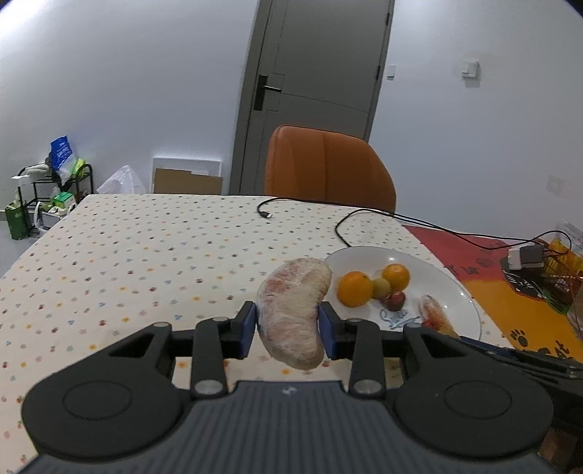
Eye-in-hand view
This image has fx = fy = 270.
Range to point (x=470, y=123)?
a. 334 cm
b. 169 cm
c. 85 cm
c
Less than 45 cm from the camera: is that where point (x=254, y=372) is?
a. No
b. Yes
b
How far does point (x=135, y=183) lie from the point of view of this shot?
a. 140 cm
b. 296 cm
a
How far away does point (x=136, y=140) sit from the point where this was shot?
a. 142 cm
b. 287 cm
a
Of the two, point (x=177, y=166) and point (x=352, y=292), which one is farther back?
a. point (x=352, y=292)
b. point (x=177, y=166)
b
